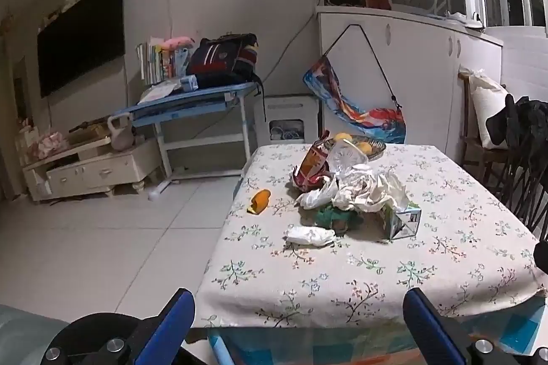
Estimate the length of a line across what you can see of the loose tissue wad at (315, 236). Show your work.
True size: about 6.2 cm
Edge pixels: (286, 233), (336, 239)
Apparent size = sqrt((336 - 286)^2 + (239 - 233)^2) = 50 px
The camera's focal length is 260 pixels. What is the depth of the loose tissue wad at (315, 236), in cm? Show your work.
Depth = focal length * true size / apparent size = 260 * 6.2 / 50 = 32.2 cm
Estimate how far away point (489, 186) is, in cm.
129.6
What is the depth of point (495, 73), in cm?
107.2
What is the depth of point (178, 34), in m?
1.250
